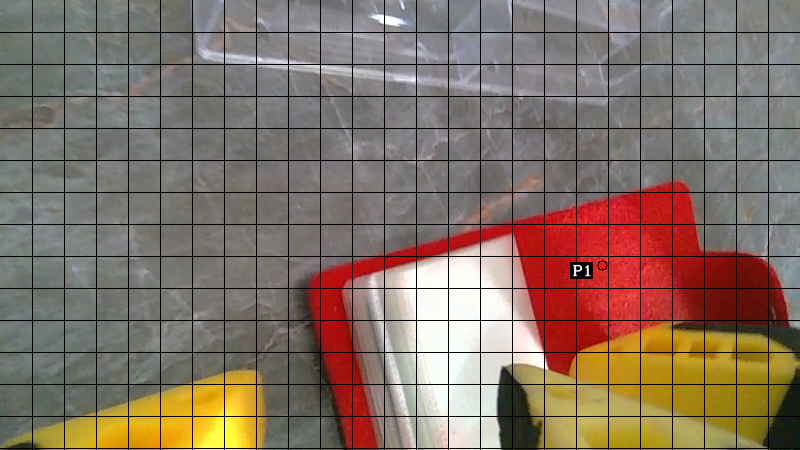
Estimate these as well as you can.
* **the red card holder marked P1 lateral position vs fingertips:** Right: 8.8 centimetres
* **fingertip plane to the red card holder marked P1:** 10.5 centimetres
